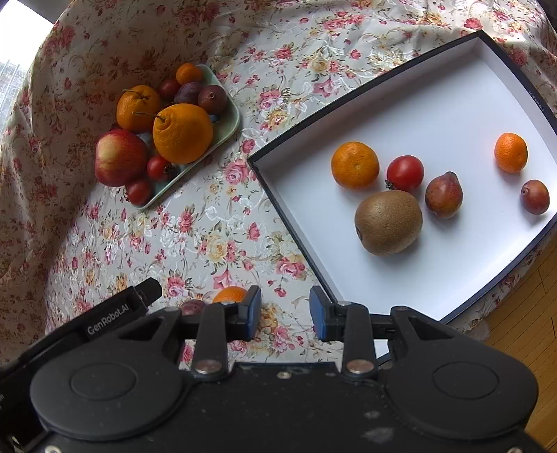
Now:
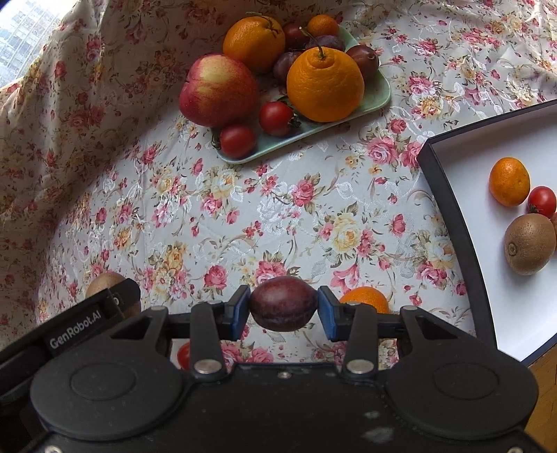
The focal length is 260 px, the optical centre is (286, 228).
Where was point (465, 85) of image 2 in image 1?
[315, 81]
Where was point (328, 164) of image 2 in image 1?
[198, 194]
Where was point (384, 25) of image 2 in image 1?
[245, 48]
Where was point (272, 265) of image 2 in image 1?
[175, 279]
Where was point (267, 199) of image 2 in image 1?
[165, 231]
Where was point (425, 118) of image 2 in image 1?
[272, 130]
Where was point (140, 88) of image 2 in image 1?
[76, 162]
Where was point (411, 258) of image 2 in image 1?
[269, 257]
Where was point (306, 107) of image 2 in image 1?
[169, 157]
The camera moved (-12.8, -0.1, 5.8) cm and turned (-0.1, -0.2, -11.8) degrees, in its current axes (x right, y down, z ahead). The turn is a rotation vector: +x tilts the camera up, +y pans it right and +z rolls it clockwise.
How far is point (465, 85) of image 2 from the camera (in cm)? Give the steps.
Match in image 1: (315, 81)
Lens distortion: too large to triangulate
Depth ≈ 20.0 cm
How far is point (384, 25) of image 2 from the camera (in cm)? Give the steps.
Match in image 1: (245, 48)
Lens distortion: too large to triangulate
Depth ≈ 23.7 cm
